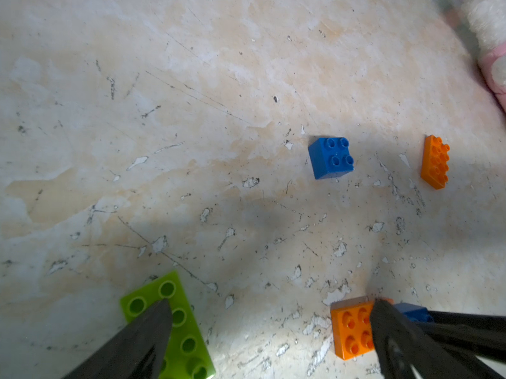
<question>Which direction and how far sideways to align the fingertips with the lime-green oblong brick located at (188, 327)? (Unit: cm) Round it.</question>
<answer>5 to the left</answer>
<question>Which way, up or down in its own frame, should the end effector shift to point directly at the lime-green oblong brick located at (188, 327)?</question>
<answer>down</answer>
